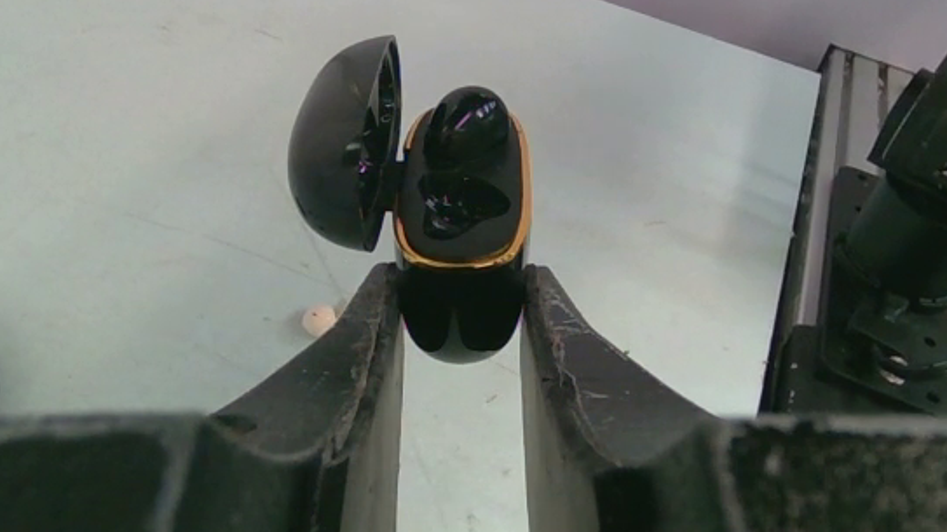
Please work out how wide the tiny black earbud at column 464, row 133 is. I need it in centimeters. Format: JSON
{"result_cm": 1.4}
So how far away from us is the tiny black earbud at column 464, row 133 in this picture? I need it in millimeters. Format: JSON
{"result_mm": 128}
